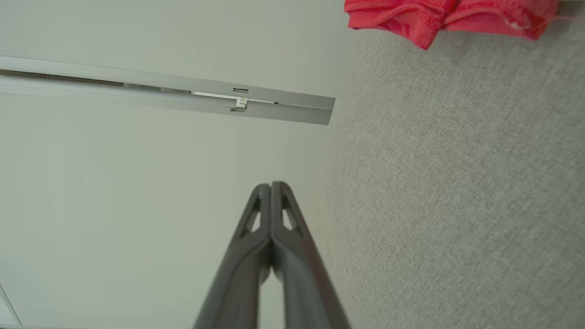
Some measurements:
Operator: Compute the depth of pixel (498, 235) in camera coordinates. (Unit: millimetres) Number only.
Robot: 164
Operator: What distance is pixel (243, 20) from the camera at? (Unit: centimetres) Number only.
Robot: 62.6
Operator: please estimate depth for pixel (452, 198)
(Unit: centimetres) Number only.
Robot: 19.4
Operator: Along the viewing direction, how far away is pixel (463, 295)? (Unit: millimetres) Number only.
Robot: 180
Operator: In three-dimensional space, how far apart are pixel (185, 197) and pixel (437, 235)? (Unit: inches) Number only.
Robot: 30.1
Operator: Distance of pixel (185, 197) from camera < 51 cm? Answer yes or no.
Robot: no
